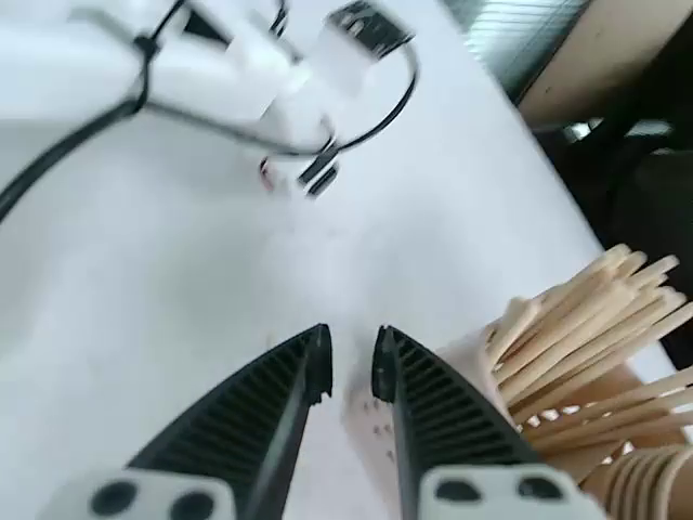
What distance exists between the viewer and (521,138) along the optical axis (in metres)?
0.489

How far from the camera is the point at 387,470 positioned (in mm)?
296

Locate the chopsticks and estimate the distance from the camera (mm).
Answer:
[574,337], 203 mm

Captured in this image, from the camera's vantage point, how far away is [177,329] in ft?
0.962

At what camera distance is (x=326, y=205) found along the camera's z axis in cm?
36.8

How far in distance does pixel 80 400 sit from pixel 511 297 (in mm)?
311

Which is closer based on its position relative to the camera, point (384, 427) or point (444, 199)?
point (384, 427)

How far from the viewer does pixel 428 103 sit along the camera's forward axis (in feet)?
1.501

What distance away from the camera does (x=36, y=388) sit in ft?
0.841

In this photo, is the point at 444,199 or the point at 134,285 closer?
the point at 134,285

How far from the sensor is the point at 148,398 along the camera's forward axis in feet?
0.900

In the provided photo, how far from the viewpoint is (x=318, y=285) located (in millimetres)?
339

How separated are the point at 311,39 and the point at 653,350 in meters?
0.412

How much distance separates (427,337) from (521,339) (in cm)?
14.6

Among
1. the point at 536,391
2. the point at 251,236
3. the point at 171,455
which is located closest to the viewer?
the point at 171,455

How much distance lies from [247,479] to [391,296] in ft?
0.920

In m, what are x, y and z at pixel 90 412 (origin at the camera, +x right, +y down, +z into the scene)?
(-0.142, 0.081, 0.262)

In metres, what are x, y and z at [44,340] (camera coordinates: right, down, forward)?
(-0.169, 0.044, 0.266)
